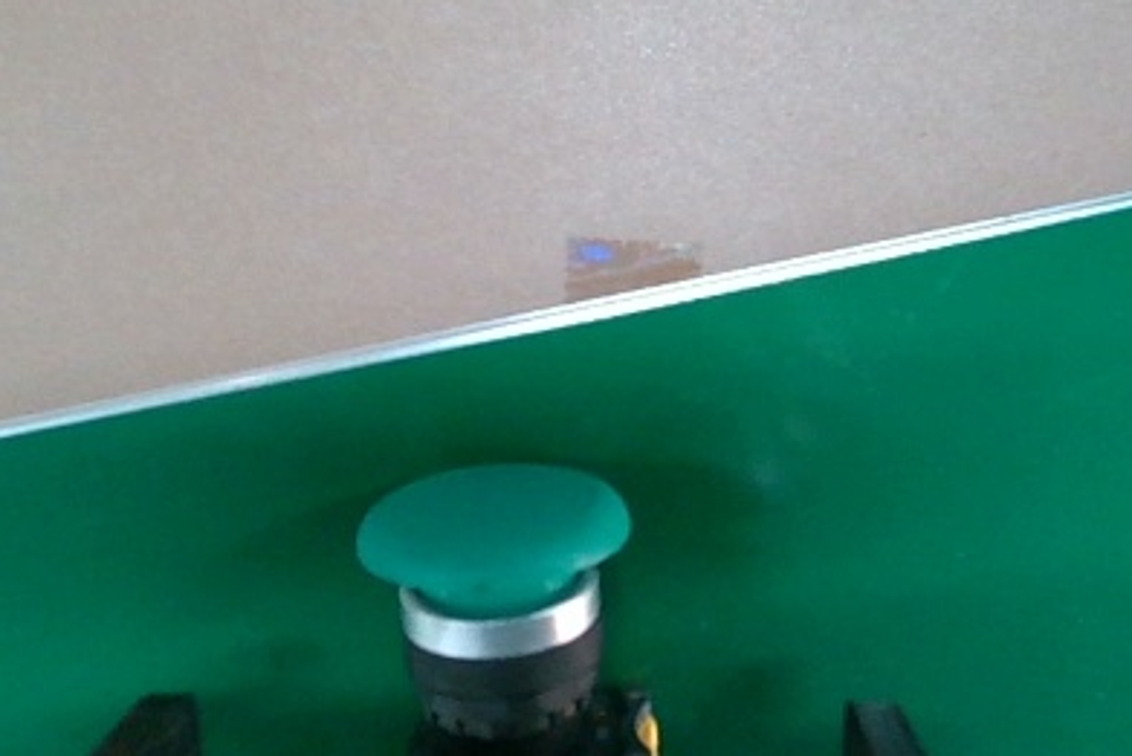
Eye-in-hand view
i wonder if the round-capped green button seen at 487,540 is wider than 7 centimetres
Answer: No.
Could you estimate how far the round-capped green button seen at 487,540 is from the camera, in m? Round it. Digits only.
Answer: 0.16
